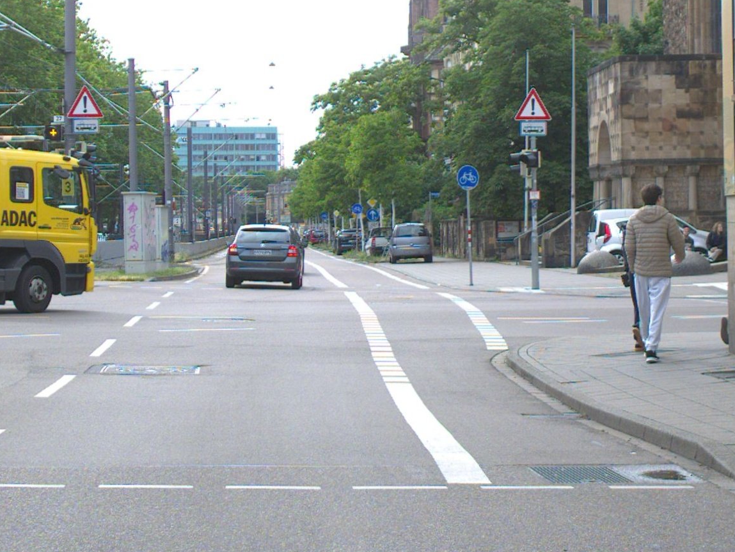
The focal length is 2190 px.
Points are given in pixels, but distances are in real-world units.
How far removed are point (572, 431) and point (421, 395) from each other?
3.95 m

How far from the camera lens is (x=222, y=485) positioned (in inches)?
487

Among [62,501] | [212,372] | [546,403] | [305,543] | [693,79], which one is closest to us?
[305,543]

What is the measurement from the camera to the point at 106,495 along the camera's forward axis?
39.1ft

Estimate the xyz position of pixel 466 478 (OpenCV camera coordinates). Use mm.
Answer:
(576, 1178, 12889)

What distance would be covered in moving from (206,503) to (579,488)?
2259mm

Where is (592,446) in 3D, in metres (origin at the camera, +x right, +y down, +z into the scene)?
(1.55, 1.16, 15.15)

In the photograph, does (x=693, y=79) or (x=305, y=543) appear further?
(x=693, y=79)

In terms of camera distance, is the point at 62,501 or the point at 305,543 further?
the point at 62,501

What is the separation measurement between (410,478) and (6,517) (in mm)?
2880

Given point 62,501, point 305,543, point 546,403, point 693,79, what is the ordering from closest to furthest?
point 305,543 → point 62,501 → point 546,403 → point 693,79

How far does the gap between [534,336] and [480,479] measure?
15.8 m

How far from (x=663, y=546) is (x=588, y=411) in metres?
8.71

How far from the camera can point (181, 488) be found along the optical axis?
40.1 ft

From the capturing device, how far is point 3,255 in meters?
34.9

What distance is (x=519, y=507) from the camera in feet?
37.8

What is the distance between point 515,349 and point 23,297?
10.8 metres

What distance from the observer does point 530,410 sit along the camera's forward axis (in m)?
18.8

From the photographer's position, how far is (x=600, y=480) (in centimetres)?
1296

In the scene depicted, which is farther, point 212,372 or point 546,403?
point 212,372

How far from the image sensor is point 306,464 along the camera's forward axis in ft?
44.7

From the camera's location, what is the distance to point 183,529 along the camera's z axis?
34.5ft

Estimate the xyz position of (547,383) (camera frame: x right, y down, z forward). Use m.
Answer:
(1.77, 1.05, 21.68)
